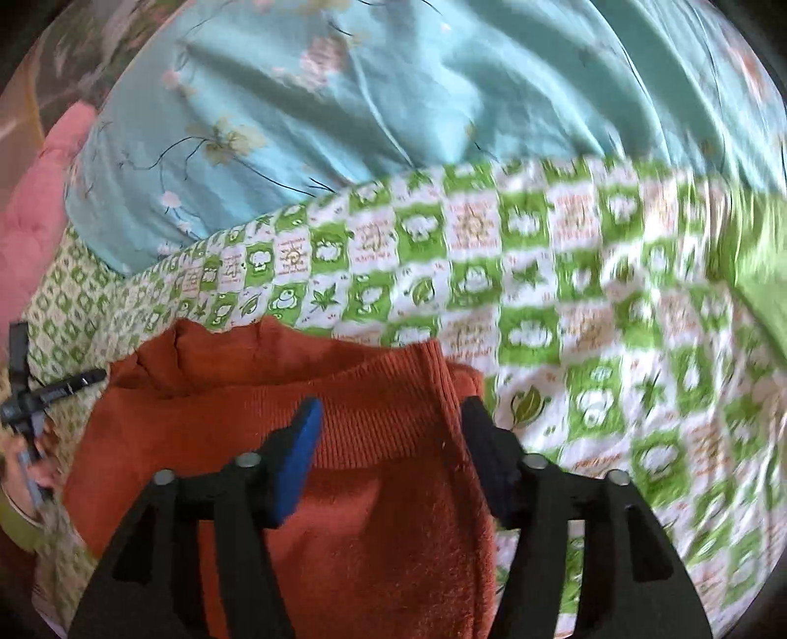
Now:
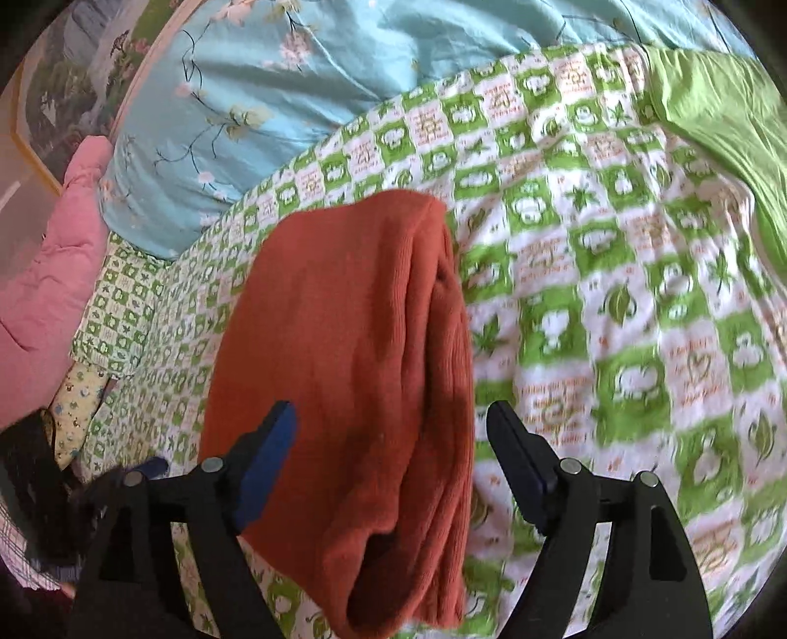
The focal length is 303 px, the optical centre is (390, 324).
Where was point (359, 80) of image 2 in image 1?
[392, 130]
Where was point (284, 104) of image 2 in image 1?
[284, 133]
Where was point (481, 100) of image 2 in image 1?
[551, 209]
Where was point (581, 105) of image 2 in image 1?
[657, 244]
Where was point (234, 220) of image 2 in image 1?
[192, 266]
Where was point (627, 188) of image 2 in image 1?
[694, 382]
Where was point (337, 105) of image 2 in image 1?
[351, 154]
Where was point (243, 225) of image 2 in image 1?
[200, 277]
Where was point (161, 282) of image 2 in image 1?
[108, 298]
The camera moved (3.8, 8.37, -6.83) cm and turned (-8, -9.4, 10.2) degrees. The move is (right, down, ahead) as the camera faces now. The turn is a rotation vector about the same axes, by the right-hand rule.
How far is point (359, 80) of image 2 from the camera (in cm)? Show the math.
Match in image 1: (392, 130)
Lens distortion: too large to triangulate
Estimated depth ~ 24.5 cm
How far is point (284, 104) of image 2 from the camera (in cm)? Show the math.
Match in image 1: (284, 133)
Lens distortion: too large to triangulate
Estimated depth ~ 28.4 cm
